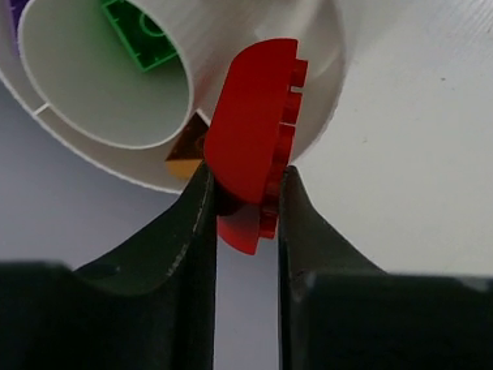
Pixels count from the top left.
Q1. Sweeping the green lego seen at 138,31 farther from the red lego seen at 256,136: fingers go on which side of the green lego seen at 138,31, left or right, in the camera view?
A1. right

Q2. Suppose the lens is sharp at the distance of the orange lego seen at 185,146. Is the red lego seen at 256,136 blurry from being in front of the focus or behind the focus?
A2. in front of the focus

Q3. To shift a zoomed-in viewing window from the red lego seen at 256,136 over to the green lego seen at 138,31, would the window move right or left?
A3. left

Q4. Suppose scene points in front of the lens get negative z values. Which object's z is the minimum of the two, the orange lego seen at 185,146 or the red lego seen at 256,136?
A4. the orange lego

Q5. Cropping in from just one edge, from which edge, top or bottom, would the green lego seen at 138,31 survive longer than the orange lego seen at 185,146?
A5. bottom

